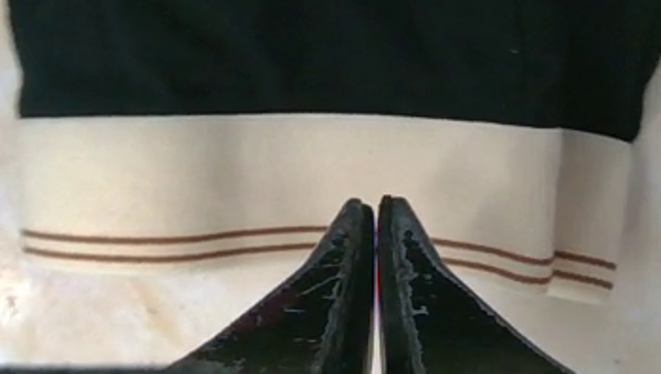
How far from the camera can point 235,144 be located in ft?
0.636

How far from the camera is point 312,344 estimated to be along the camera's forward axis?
0.085m

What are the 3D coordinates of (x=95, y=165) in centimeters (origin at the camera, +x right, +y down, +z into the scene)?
(-5.5, -0.6, 19.8)

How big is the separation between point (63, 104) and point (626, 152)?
0.131 metres

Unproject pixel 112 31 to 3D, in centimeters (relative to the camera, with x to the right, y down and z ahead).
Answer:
(-5.1, -3.7, 19.3)

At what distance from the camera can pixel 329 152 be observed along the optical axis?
0.622 feet

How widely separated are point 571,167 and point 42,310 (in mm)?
157

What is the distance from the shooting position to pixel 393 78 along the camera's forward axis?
182mm

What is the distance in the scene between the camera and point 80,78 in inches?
7.77

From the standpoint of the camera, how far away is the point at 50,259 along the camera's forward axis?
0.209 m

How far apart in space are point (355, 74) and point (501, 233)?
4.8 centimetres

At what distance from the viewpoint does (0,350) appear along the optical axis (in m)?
0.254

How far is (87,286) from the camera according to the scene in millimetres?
237

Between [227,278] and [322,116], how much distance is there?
0.056m

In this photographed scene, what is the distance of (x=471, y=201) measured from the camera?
6.98 inches

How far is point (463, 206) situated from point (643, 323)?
48 millimetres

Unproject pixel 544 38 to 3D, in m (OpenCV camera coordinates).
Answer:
(0.045, -0.031, 0.166)

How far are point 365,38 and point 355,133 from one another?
0.022m
